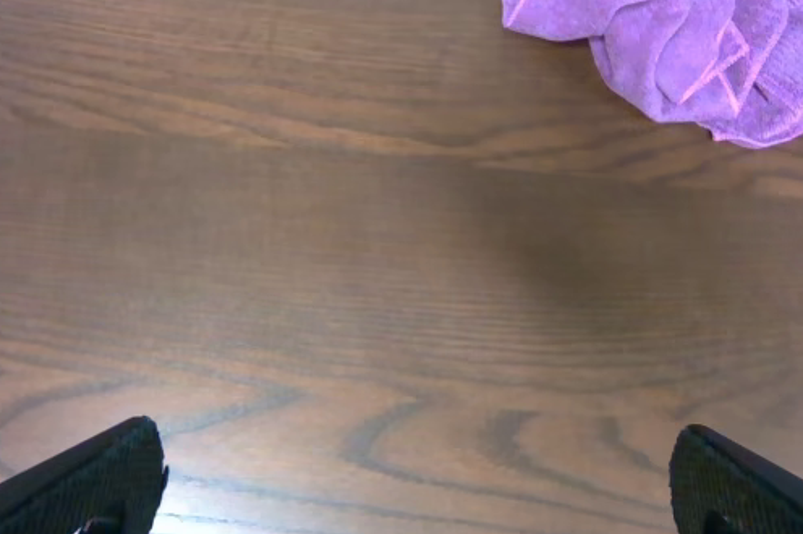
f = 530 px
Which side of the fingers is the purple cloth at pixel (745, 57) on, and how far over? The left-right offset of the purple cloth at pixel (745, 57) with respect to the end effector is 25.5 cm right.
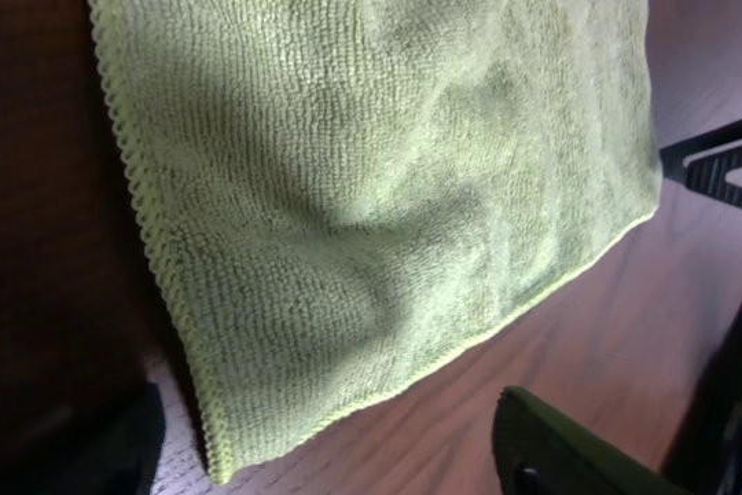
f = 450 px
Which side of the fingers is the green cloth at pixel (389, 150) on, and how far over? The left-right offset of the green cloth at pixel (389, 150) with respect to the end effector is 1.9 cm right.
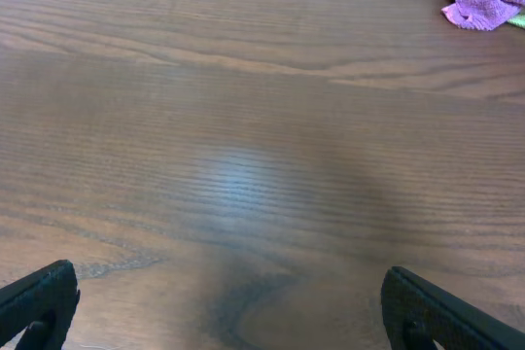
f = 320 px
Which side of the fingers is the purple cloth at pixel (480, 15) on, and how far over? The left-right offset of the purple cloth at pixel (480, 15) with respect to the end effector is 26.4 cm right.
